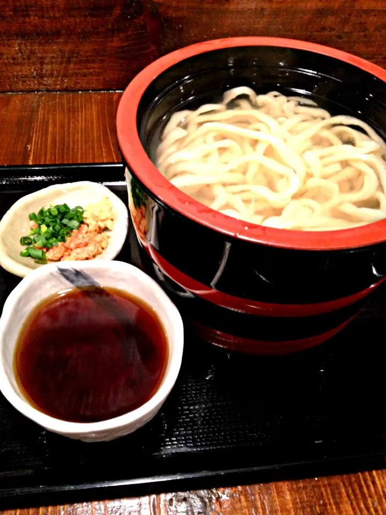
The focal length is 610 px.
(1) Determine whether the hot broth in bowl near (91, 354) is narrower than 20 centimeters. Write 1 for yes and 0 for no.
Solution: 1
